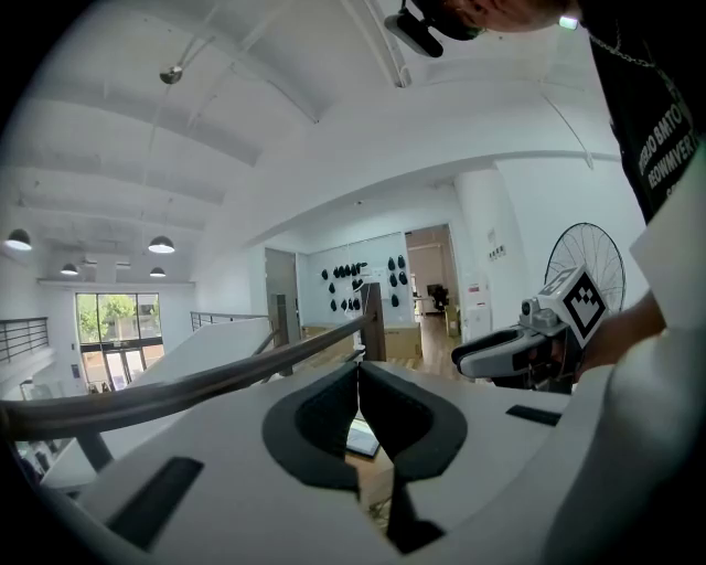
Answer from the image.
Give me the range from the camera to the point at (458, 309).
approximately 328.4 centimetres

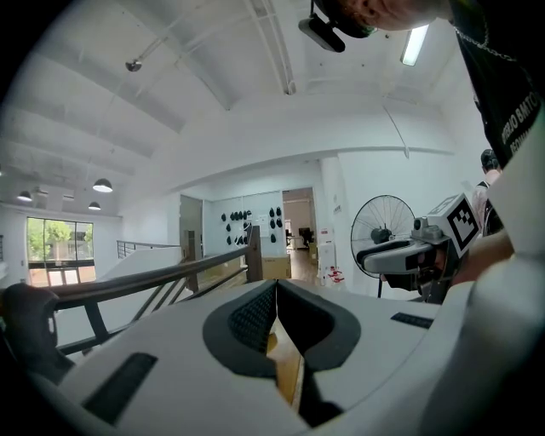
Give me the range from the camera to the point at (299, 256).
approximately 517.9 centimetres

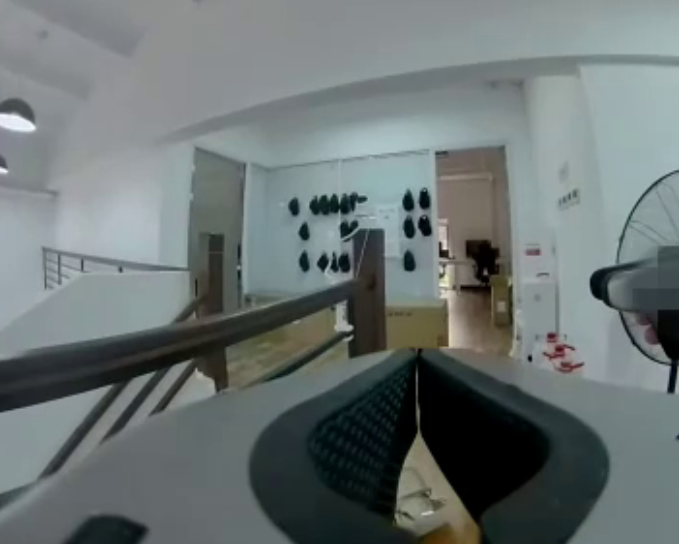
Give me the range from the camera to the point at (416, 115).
approximately 316.6 centimetres

